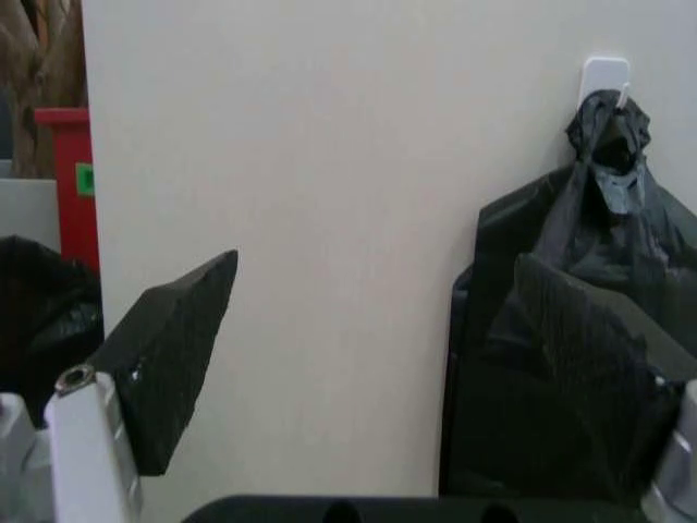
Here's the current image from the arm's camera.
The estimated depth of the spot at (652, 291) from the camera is 37 cm.
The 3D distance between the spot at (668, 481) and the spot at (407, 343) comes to 39 cm.
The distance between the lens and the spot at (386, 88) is 41 cm.
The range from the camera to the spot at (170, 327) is 9 cm.
